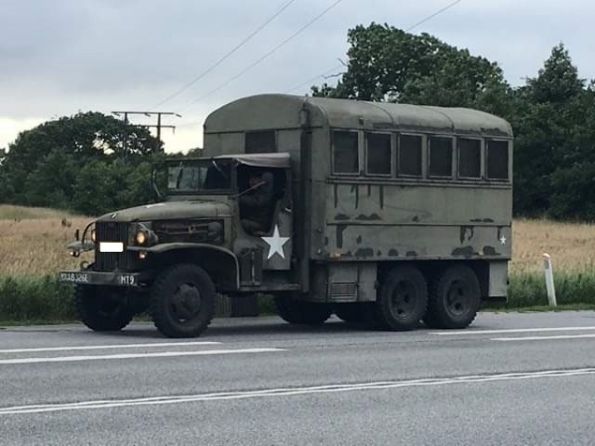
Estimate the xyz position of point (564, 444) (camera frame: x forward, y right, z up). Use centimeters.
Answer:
(920, 191, -158)

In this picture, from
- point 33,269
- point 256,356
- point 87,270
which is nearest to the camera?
point 256,356

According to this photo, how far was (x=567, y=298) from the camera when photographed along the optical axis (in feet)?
88.6

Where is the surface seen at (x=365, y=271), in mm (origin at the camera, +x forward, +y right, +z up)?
(18938, 999, -708)

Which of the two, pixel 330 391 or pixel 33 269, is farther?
pixel 33 269

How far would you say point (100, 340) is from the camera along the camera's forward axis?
16.2 m

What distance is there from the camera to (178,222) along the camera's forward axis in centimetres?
1741

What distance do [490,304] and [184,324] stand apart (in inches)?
394

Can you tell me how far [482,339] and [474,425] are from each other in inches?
313

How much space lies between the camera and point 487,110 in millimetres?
73812

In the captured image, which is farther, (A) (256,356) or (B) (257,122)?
(B) (257,122)

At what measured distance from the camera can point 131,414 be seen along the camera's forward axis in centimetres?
1004

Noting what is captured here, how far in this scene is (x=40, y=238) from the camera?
40.5 meters

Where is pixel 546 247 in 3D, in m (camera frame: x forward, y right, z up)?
(45.03, 8.73, -0.85)

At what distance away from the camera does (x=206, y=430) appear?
30.9ft

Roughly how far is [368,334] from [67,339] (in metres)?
4.60

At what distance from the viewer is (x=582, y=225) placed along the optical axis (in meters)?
63.3

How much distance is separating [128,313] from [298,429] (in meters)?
8.57

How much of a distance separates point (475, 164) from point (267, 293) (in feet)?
13.5

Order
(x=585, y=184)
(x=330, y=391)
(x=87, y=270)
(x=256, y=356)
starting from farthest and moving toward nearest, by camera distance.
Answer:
1. (x=585, y=184)
2. (x=87, y=270)
3. (x=256, y=356)
4. (x=330, y=391)

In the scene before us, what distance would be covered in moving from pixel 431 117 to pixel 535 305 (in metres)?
7.62

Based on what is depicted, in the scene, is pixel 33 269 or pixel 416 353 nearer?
pixel 416 353

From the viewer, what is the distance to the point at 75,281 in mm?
17453
